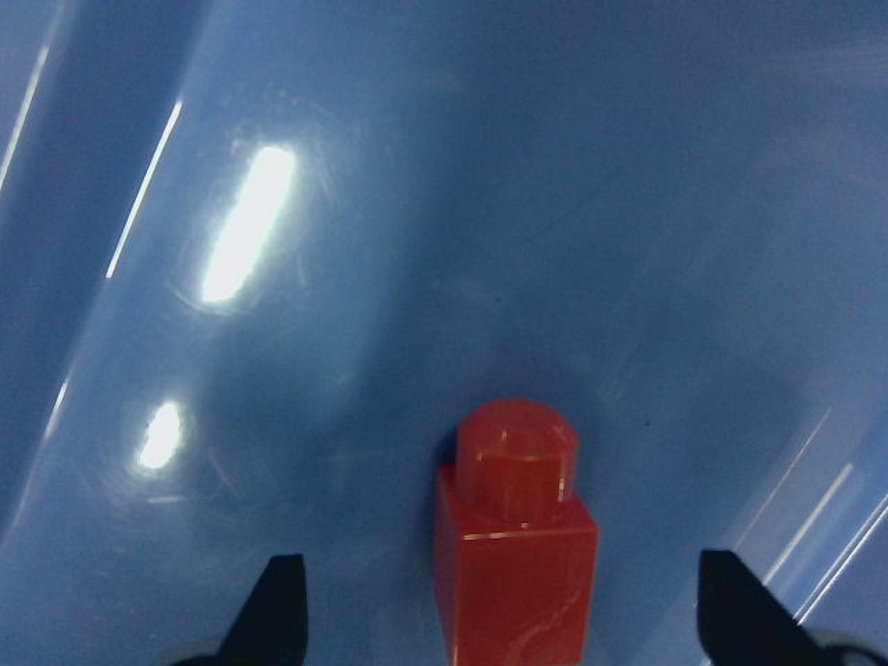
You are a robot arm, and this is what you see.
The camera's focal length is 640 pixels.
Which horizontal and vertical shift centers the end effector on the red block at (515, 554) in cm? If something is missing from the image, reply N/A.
right by 0.3 cm, then up by 1.1 cm
